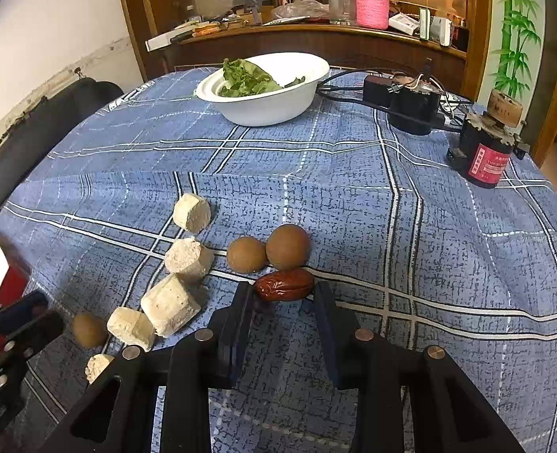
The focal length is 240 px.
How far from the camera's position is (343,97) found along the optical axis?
0.285m

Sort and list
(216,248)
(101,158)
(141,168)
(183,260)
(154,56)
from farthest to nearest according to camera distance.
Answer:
1. (154,56)
2. (101,158)
3. (141,168)
4. (216,248)
5. (183,260)

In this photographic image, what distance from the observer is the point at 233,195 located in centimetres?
17.1

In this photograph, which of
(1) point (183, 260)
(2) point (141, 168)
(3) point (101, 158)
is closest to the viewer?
(1) point (183, 260)

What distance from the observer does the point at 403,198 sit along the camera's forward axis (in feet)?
0.434

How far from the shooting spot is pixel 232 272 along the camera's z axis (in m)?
0.140

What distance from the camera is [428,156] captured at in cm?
19.5

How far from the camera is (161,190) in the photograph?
189mm

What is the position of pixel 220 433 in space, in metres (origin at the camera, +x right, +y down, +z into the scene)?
(-0.028, 0.097, 0.081)

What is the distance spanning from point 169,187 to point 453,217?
213mm

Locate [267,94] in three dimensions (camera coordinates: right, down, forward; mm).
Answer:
(-10, -118, 195)

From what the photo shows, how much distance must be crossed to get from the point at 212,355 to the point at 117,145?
0.339 metres

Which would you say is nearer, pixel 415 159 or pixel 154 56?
pixel 415 159

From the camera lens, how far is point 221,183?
6.59 inches

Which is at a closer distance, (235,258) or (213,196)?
(235,258)

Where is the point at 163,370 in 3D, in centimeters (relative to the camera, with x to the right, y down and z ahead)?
(-3.8, 4.7, 6.3)

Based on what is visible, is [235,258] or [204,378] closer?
[204,378]

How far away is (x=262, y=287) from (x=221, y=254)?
0.044 m

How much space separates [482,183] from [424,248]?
0.118 m

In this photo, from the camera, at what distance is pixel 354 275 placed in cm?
12.8

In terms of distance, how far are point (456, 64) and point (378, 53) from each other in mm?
189

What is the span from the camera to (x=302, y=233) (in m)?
0.129

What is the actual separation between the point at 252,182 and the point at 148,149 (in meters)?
0.179
